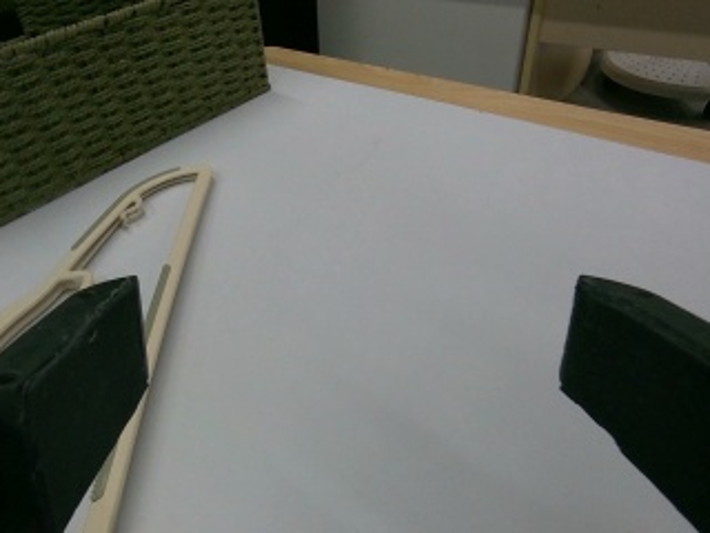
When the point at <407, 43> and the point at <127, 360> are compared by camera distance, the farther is the point at <407, 43>.
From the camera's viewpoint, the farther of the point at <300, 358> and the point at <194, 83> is the point at <194, 83>.
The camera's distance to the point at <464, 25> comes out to 143.2cm.
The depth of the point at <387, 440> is 21.9cm.
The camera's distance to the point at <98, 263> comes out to 32.5cm.
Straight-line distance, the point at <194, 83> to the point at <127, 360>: 43.4cm.
